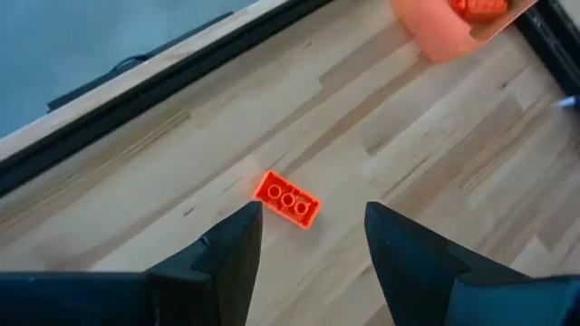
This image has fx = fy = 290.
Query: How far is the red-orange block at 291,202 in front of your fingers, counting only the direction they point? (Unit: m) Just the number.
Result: 0.173
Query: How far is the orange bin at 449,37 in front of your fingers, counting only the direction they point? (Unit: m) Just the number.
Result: 0.294
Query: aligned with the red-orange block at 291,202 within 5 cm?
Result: No
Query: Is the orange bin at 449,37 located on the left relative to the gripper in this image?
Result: No
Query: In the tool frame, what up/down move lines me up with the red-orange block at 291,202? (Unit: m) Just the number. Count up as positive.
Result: -0.082
